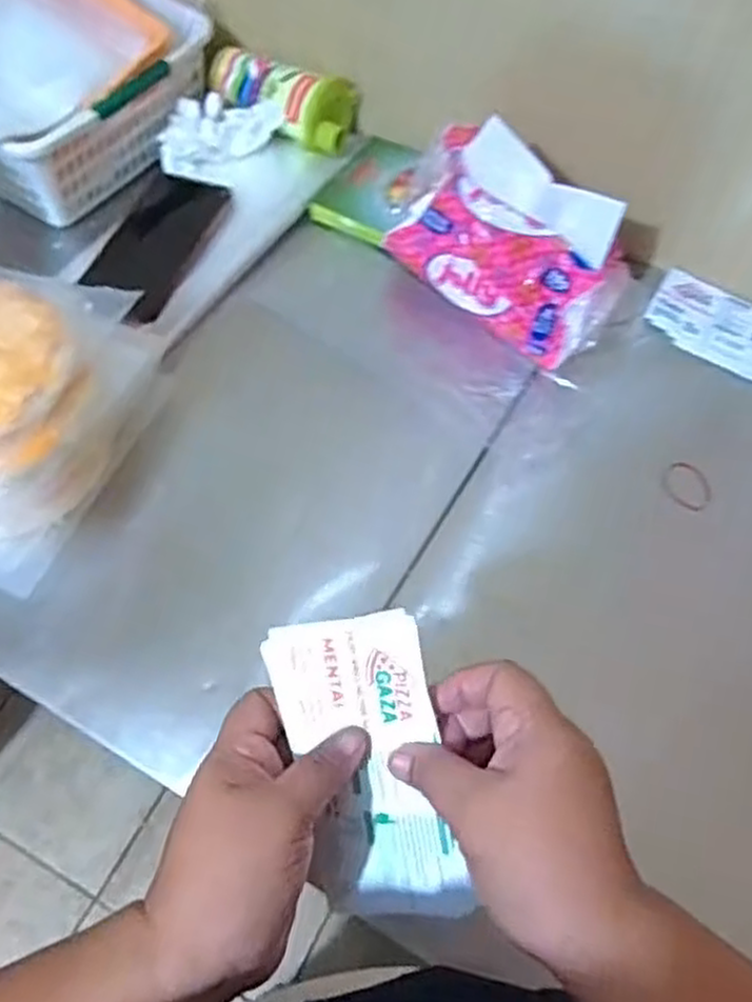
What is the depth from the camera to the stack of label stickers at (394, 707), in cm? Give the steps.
Opposite edges: (335, 620), (398, 915)
Physical size parallel to the image plane ≈ 13.8 cm
Size in pixels = √((398 − 335)² + (915 − 620)²) = 302 px
Focal length ≈ 800 px
Depth = focal length × physical size ÷ size in pixels = 800 × 13.8 ÷ 302 = 36.6 cm
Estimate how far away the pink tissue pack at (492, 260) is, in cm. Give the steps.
Opposite edges: (417, 173), (614, 307)
Physical size parallel to the image plane ≈ 19.3 cm
Size in pixels = √((614 − 417)² + (307 − 173)²) = 238 px
Depth = focal length × physical size ÷ size in pixels = 800 × 19.3 ÷ 238 = 64.9 cm
